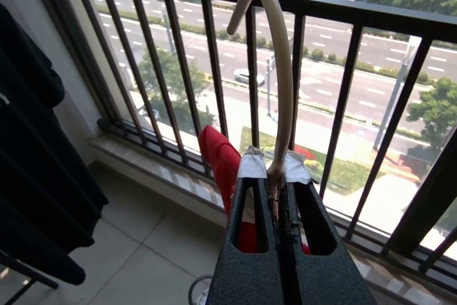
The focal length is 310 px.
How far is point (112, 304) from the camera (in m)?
1.279
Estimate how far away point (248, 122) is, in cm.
101.0
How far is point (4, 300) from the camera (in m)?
1.284
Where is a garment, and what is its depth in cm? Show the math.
Pixel: (6, 143)
Opposite edges: (24, 32), (24, 262)
Span in the image = 262 - 32 = 230 px
True span ≈ 56.2 cm
Distance from the camera = focal length * true span / span in the image = 310 * 56.2 / 230 = 75.7 cm
